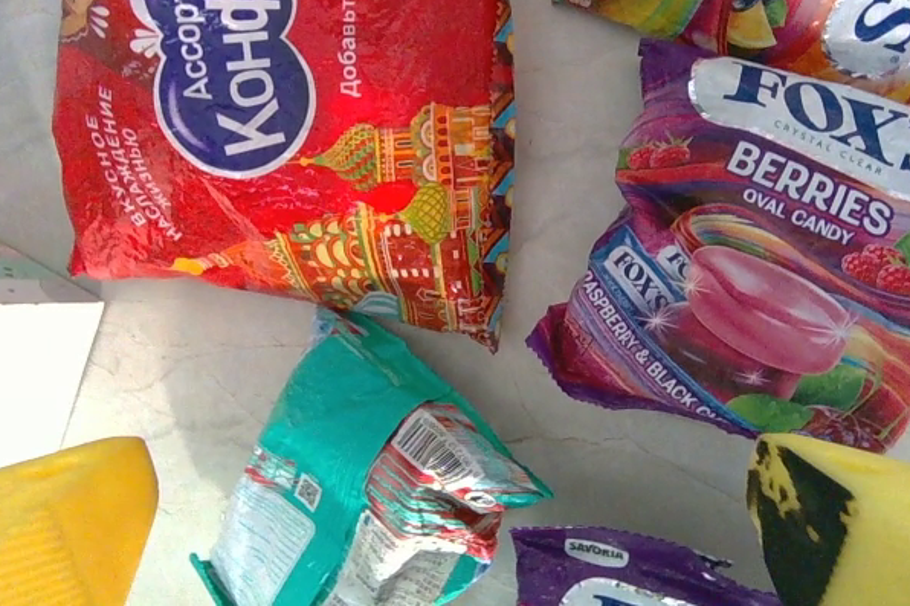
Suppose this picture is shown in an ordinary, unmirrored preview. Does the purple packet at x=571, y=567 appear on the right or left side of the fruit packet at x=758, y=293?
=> left
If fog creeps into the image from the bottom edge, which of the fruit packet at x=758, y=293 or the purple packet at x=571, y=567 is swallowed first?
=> the purple packet
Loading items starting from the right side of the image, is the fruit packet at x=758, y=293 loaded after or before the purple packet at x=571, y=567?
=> before
